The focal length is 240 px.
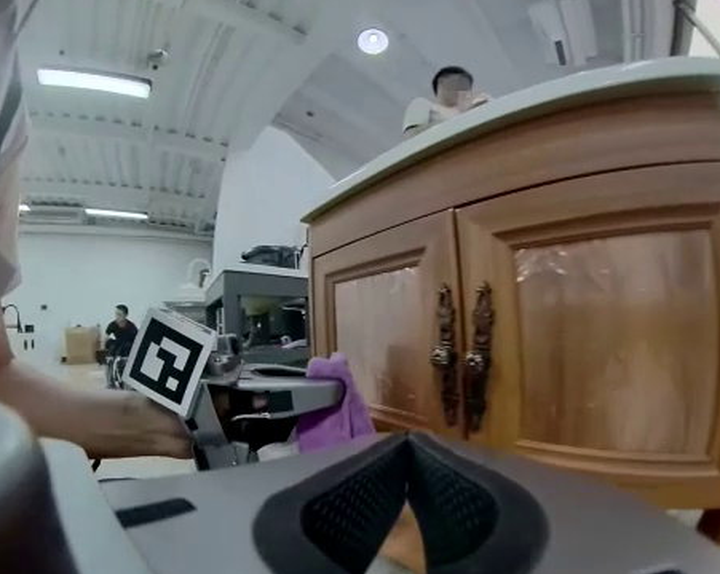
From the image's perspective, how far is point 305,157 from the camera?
4463 millimetres

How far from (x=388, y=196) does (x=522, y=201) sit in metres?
0.170

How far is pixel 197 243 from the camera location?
5.297 meters

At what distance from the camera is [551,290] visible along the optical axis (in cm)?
16.3

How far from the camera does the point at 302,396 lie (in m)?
0.209

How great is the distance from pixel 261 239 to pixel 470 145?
3749mm

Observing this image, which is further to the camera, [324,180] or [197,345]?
[324,180]

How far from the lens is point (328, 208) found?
40.5cm

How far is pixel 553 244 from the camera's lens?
164 mm

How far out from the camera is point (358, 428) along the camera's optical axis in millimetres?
233

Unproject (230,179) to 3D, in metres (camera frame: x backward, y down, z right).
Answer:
(-2.858, -1.352, -1.639)

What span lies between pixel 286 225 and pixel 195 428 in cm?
415.9

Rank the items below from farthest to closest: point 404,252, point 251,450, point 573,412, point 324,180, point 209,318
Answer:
point 324,180 → point 209,318 → point 404,252 → point 251,450 → point 573,412

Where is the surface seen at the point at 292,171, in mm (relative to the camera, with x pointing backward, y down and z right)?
(-4213, -2069, -1236)

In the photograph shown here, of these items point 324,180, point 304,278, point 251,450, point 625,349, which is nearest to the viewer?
point 625,349

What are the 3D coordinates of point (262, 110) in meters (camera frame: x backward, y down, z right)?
(-2.319, -1.890, -1.099)

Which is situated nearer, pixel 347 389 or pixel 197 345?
pixel 197 345

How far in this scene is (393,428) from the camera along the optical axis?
10.93 inches

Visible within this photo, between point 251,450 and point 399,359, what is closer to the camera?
point 251,450

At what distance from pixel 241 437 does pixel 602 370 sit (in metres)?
0.326

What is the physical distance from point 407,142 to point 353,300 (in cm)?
22.5

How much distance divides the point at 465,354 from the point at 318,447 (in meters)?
0.176

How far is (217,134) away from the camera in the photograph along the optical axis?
2.826 m
